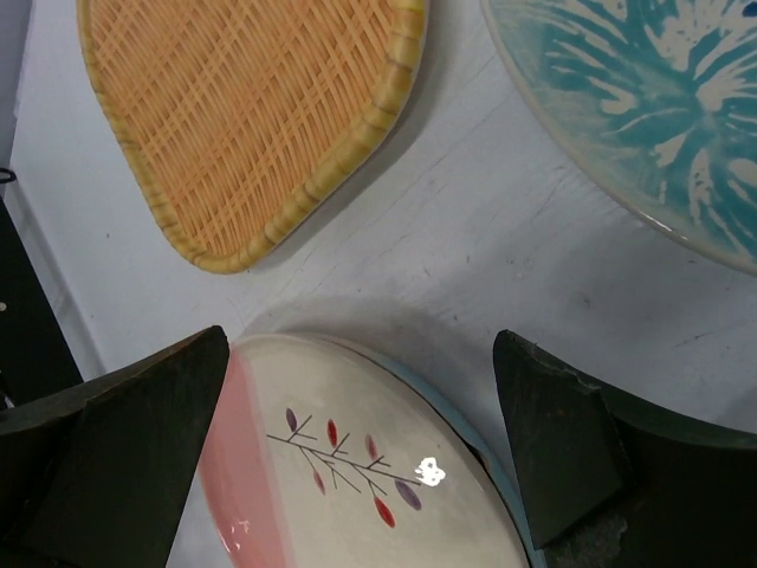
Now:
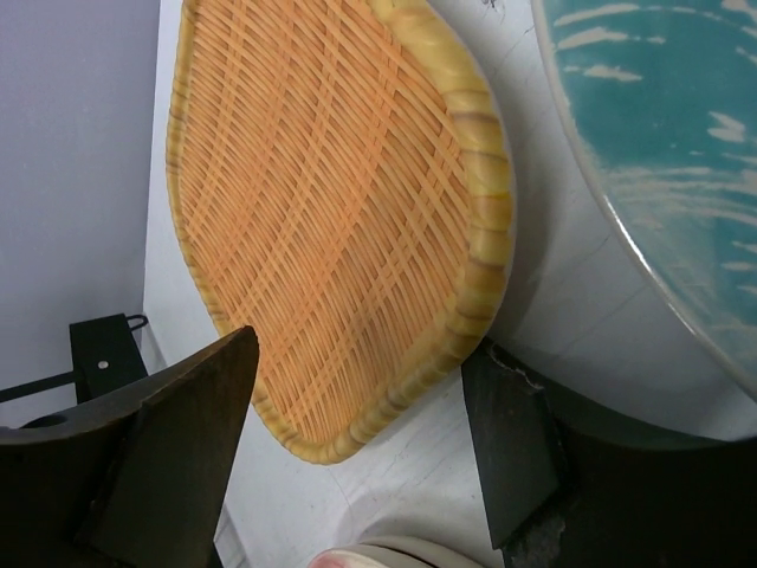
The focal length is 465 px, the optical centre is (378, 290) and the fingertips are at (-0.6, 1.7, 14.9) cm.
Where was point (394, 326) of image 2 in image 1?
[314, 137]
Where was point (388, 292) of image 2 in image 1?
[312, 109]
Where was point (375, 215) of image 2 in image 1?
[307, 43]
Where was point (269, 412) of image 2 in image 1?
[178, 235]
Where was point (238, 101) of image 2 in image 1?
out of view
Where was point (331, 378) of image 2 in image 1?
[247, 196]
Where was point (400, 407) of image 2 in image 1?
[316, 200]
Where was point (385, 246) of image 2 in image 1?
[313, 70]
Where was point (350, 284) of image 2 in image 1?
[275, 108]
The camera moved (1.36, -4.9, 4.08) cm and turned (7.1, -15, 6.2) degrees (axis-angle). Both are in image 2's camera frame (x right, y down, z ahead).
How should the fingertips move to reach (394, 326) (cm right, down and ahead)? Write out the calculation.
Same point in image 1: (314, 137)
Lens distortion: small
Without the rotation = (314, 137) rotated by (-7.1, 15, -6.2) degrees = (424, 200)
Disparity in y = 200 - 326 = -126 px
Pixels from centre = 200 - 290 = -90 px
Depth = (focal length × move down - pixels from centre × move ahead) / disparity = (465 × (-4.9) - (-90) × 4.08) / (-126) = (-2278.5 - (-367.2)) / (-126) = -1911.3 / (-126) = 15.2 cm
Right of the camera = (x - centre x) × depth / focal length = (394 - 378) × 15.2 / 465 = 0.5 cm
Down from the camera = (y - centre y) × depth / focal length = (326 - 290) × 15.2 / 465 = 1.2 cm
From the fingertips = (right, down, depth) - fingertips = (0.5, 1.2, 15.2) - (-0.6, 1.7, 14.9) = (1.1, -0.5, 0.3) cm
Is that point where the fingertips would close? maybe
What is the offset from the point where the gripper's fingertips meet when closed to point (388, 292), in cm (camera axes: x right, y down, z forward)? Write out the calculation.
Same point in image 1: (312, 109)
Lens distortion: small
Without the rotation = (312, 109) rotated by (-7.1, 15, -6.2) degrees = (419, 175)
Disparity in y = 175 - 292 = -117 px
Pixels from centre = 175 - 290 = -115 px
Depth = (focal length × move down - pixels from centre × move ahead) / disparity = (465 × (-4.9) - (-115) × 4.08) / (-117) = (-2278.5 - (-469.2)) / (-117) = -1809.3 / (-117) = 15.5 cm
Right of the camera = (x - centre x) × depth / focal length = (388 - 378) × 15.5 / 465 = 0.3 cm
Down from the camera = (y - centre y) × depth / focal length = (292 - 290) × 15.5 / 465 = 0.1 cm
From the fingertips = (right, down, depth) - fingertips = (0.3, 0.1, 15.5) - (-0.6, 1.7, 14.9) = (0.9, -1.6, 0.6) cm
Is that point where the fingertips would close? no
